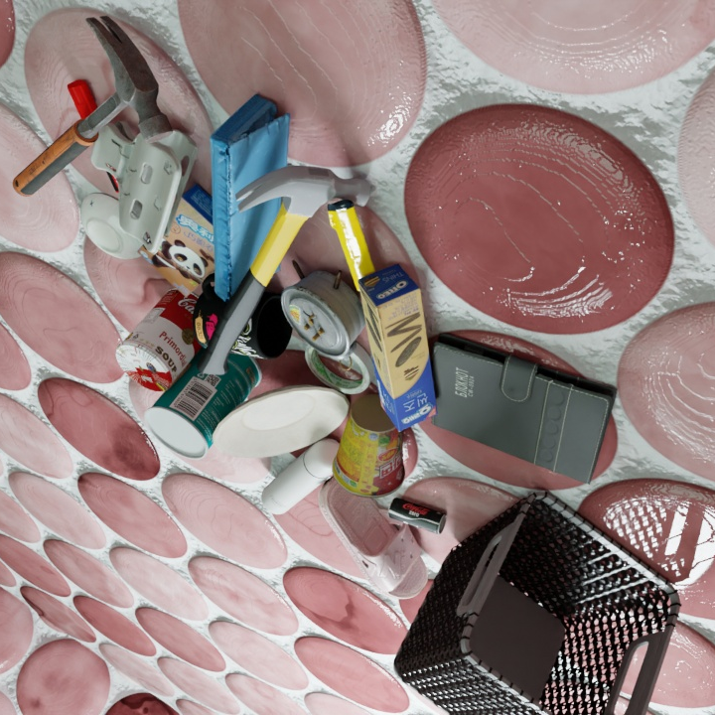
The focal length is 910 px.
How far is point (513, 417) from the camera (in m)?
1.050
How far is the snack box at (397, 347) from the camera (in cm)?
104.9
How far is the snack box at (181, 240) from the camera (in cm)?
112.6
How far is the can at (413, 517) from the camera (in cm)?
132.5
